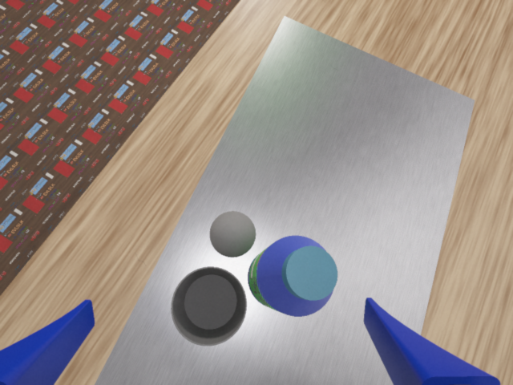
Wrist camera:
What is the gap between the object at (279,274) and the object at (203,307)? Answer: about 0.009 meters
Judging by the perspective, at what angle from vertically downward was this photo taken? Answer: about 18 deg
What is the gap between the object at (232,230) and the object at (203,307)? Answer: about 0.013 meters
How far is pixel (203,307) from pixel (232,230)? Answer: about 0.072 meters
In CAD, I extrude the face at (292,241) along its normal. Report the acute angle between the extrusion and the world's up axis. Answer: about 59 deg
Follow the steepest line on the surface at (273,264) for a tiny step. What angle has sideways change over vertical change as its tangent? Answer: about 31 deg
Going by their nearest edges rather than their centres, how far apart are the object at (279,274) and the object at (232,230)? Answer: about 0.008 meters
